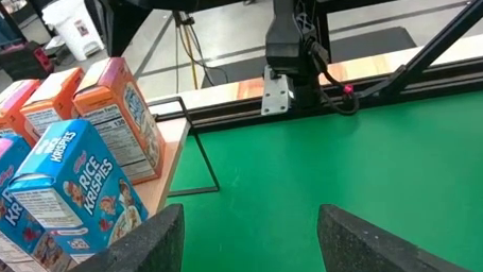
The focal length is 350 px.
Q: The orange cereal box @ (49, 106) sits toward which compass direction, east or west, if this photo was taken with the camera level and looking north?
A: west
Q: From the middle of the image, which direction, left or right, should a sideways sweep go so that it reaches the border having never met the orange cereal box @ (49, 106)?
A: right
